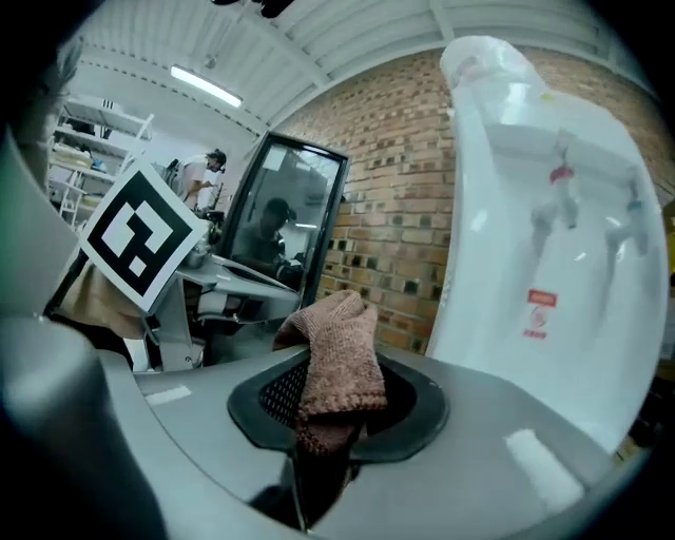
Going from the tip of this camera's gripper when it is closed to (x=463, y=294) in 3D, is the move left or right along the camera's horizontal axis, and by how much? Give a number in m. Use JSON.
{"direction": "right", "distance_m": 0.103}

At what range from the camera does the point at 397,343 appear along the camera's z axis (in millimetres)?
504

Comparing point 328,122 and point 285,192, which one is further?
point 328,122

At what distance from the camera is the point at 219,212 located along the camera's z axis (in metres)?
1.802

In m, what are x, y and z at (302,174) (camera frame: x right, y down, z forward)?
(-0.148, -0.355, 0.564)

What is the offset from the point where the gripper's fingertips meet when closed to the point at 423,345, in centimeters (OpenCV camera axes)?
(27.7, 20.6, 34.6)

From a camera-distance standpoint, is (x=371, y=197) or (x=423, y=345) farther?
(x=371, y=197)

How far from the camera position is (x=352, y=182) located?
746 millimetres

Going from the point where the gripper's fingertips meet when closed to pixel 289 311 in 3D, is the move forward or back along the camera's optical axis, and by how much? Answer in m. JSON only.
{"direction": "forward", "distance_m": 0.055}

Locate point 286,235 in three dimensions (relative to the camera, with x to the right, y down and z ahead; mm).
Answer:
(-192, -107, 549)

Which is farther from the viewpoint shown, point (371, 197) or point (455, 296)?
point (371, 197)

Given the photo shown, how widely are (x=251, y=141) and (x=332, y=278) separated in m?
3.607

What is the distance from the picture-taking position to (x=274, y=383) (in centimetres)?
6.2

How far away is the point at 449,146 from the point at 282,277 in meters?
0.840

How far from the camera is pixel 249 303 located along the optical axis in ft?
0.391

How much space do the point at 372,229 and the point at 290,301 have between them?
1.790 ft

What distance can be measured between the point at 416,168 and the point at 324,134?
2.774ft

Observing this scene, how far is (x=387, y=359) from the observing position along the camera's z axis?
80mm

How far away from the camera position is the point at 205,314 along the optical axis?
0.326 ft

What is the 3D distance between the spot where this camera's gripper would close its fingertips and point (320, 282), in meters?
0.659

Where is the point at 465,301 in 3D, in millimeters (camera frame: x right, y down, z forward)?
(97, 27, 103)

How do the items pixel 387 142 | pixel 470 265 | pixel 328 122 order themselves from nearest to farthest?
1. pixel 470 265
2. pixel 387 142
3. pixel 328 122

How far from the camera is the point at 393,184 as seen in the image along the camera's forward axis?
612mm

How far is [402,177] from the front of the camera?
23.31 inches

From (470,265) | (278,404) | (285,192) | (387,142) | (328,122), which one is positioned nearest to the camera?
(278,404)

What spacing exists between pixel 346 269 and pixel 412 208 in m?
0.363

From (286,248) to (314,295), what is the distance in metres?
0.197
